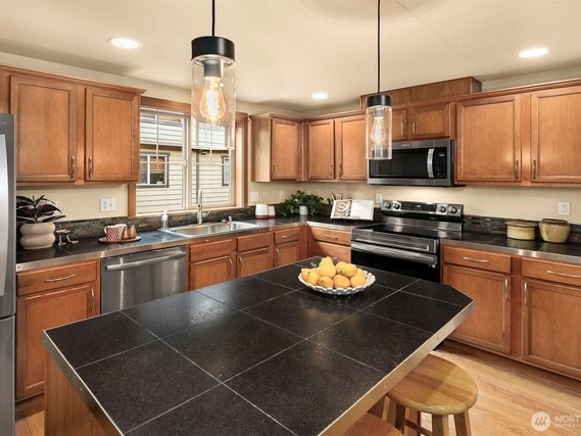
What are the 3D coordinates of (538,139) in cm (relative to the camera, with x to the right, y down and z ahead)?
(194, -61, 284)

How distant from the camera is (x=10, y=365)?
2181 millimetres

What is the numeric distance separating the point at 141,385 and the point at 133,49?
7.90 ft

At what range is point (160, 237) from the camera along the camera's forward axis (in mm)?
3202

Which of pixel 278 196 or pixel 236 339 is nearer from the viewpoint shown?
pixel 236 339

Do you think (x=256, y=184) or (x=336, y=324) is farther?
(x=256, y=184)

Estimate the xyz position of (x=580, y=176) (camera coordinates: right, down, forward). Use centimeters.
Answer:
(213, -31, 268)

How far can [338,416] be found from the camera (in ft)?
2.85

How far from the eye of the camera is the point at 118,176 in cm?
305

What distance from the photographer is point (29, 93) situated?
8.37 feet

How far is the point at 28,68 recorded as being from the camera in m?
2.54

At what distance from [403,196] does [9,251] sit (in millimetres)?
3410

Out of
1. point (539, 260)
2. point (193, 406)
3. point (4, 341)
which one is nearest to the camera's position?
point (193, 406)

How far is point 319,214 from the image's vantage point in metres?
4.77

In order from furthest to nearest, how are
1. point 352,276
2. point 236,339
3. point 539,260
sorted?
point 539,260, point 352,276, point 236,339

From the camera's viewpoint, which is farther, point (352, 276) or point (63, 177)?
point (63, 177)

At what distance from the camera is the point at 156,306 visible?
1.58 metres

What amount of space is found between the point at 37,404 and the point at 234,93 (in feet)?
8.02

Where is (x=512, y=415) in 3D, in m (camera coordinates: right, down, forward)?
(1.39, 1.24, 2.29)

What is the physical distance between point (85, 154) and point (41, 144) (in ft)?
0.95

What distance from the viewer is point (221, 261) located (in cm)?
342

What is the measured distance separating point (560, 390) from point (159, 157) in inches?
155

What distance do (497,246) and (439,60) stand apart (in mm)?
1495
